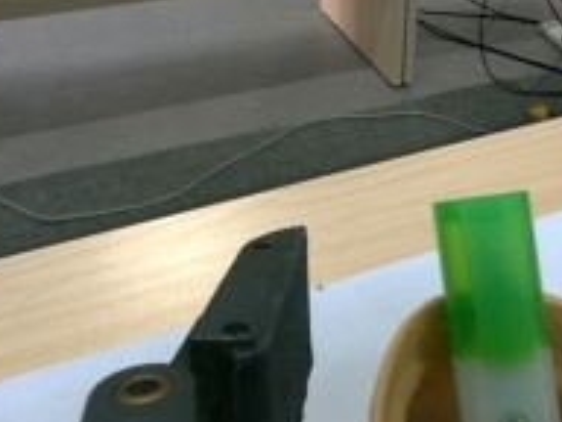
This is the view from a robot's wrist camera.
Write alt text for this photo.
A black gripper finger beside a round container holding an upright object on a table, with a cable on the floor behind.
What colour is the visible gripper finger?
The gripper finger is black.
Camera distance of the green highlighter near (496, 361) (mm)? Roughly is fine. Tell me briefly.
Maybe 144 millimeters.
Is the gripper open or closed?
Can't tell; one jaw visible
